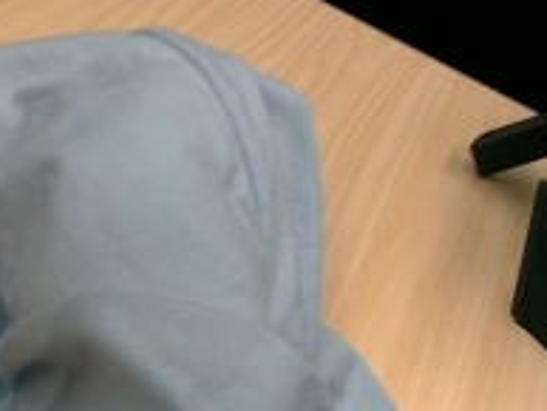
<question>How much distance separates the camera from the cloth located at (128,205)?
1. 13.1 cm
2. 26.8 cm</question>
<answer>1. 13.1 cm</answer>
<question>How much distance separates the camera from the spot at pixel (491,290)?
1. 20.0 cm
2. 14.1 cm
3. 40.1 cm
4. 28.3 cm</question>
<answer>4. 28.3 cm</answer>
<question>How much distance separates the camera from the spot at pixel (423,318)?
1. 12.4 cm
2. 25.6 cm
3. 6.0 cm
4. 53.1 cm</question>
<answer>2. 25.6 cm</answer>
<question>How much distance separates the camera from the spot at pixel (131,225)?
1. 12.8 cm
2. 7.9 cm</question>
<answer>1. 12.8 cm</answer>
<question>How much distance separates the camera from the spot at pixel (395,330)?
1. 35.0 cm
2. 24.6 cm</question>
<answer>2. 24.6 cm</answer>
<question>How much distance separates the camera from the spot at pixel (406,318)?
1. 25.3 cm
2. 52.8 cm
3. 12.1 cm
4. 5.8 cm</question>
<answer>1. 25.3 cm</answer>
